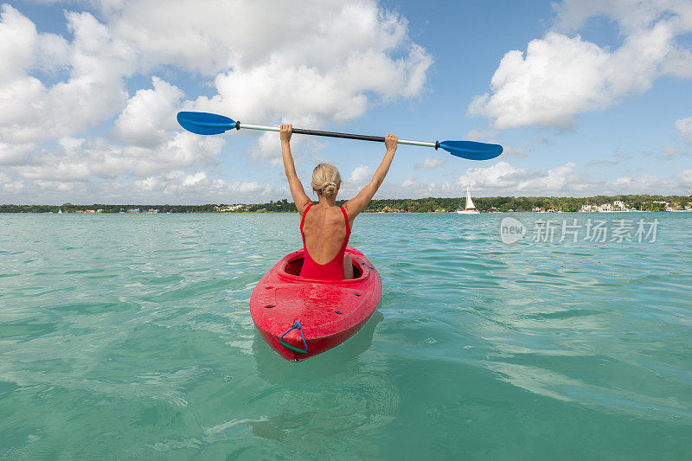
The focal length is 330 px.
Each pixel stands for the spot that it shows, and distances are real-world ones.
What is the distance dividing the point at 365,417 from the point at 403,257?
8.28 m

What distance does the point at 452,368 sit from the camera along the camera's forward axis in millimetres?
3219

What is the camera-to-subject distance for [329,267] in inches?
157

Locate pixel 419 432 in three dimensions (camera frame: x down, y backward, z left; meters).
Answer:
(1.44, -2.33, -0.53)

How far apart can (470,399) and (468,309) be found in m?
2.52

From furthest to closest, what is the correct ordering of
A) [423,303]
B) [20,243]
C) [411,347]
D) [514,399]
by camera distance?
1. [20,243]
2. [423,303]
3. [411,347]
4. [514,399]

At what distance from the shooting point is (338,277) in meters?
4.09

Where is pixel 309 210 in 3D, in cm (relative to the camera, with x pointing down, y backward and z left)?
(-22, -370, 41)

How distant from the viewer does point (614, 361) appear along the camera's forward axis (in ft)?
10.9

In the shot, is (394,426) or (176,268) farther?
(176,268)

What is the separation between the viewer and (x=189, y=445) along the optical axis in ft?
7.24

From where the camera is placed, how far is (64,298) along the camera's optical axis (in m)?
5.68

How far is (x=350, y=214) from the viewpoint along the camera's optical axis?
3.68 metres

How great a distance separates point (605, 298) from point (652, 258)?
261 inches

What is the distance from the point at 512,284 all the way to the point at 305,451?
19.0 ft

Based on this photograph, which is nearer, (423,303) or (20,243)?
(423,303)

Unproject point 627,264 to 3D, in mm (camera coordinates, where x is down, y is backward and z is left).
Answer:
(917, -8914, -7657)

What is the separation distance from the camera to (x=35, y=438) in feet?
7.39

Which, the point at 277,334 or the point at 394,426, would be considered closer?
the point at 394,426

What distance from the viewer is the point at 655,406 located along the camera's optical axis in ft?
8.47

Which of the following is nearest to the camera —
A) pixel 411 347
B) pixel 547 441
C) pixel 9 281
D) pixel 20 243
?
pixel 547 441

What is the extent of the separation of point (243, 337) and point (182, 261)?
680cm

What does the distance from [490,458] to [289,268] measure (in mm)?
4108
